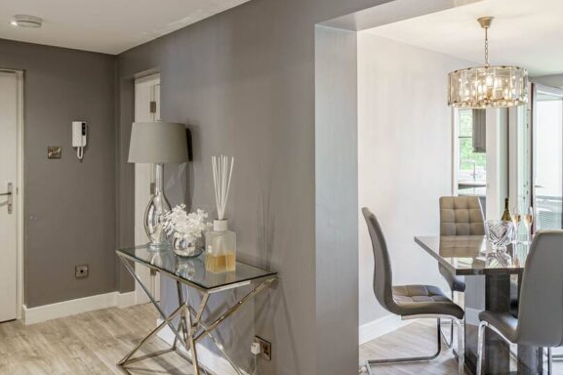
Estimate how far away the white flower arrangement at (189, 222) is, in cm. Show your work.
Endpoints: (164, 224), (208, 224)
Actual size: about 26.4 cm
Size in pixels = 208 - 164 = 44 px
Focal length: about 500 px
Distance from the camera = focal length * actual size / size in pixels = 500 * 26.4 / 44 = 300.0 cm
